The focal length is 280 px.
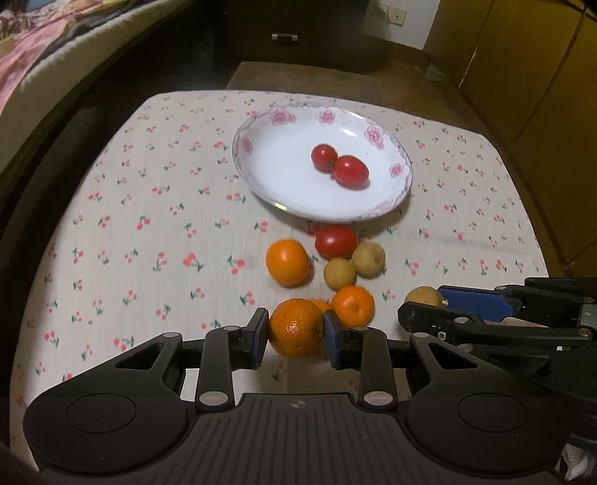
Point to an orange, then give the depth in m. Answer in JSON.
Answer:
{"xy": [297, 327], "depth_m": 0.138}

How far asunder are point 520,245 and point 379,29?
4.439 ft

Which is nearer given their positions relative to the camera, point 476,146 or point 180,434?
point 180,434

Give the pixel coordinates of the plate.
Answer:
(261,179)

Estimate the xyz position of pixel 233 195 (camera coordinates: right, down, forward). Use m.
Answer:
(-0.063, -0.055, 0.263)

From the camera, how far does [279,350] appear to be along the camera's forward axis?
142 millimetres

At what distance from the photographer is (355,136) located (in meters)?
0.316

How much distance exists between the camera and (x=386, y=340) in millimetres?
97

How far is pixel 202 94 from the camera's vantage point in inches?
14.18

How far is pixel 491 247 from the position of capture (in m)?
0.270

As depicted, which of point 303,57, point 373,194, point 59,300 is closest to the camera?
point 59,300

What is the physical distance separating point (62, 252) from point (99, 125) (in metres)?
0.215

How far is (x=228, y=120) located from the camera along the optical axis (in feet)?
1.083

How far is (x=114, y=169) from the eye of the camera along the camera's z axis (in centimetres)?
26.5

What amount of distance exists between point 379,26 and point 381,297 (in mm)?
1449

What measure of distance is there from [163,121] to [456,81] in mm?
1178

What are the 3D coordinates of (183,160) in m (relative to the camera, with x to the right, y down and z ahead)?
(-0.129, -0.103, 0.284)

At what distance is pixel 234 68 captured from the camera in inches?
35.32

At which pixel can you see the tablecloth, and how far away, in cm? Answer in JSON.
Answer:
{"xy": [131, 224], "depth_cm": 23.3}

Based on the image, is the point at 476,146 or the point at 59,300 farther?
the point at 476,146
